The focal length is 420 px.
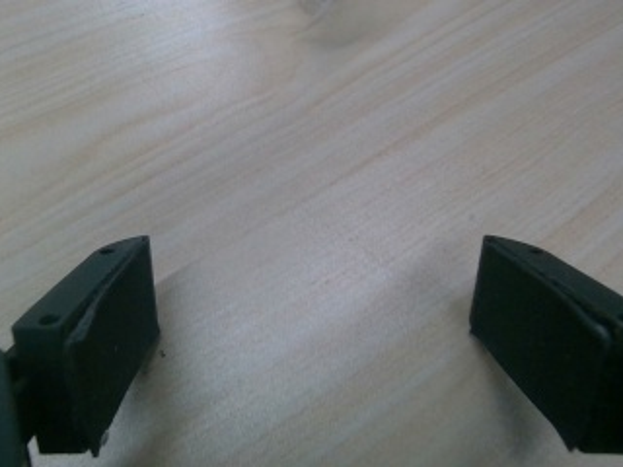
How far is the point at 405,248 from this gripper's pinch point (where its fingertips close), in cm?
2.9

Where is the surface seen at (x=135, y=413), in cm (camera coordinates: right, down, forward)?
(-4.2, 4.3, 9.6)

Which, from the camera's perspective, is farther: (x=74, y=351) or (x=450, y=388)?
(x=450, y=388)

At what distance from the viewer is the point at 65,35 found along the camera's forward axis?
149 mm

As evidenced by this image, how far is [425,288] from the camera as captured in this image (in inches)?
4.60

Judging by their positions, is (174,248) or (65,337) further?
(174,248)

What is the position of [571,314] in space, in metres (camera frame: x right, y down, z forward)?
(0.041, 0.013, 0.071)

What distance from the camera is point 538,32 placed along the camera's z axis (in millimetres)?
168

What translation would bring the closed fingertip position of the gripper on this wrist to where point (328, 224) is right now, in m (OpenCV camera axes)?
(0.006, -0.010, 0.009)

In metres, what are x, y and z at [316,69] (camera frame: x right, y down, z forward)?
(0.001, -0.058, 0.151)

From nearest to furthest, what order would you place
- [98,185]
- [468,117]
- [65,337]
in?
[65,337] → [98,185] → [468,117]

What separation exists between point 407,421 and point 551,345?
4.1 cm

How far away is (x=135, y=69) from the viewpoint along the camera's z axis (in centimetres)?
14.4

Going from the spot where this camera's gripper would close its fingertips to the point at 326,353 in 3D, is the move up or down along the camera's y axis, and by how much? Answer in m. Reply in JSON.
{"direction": "down", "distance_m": 0.023}

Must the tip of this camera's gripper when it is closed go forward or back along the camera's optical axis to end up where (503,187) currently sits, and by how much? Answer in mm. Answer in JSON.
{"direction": "forward", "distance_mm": 21}

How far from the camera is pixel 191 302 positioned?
11.0cm

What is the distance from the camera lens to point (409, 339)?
0.11m

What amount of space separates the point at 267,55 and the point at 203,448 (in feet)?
0.42

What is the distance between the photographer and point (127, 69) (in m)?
0.14

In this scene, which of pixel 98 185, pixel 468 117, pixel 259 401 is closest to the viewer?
pixel 259 401

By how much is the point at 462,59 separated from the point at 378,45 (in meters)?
0.03

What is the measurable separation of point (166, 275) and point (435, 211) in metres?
0.08

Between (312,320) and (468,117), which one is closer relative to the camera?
(312,320)

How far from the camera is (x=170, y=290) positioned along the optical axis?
111 mm

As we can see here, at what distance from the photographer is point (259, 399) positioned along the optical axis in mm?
101

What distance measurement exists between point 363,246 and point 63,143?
9.9cm

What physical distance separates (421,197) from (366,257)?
27mm
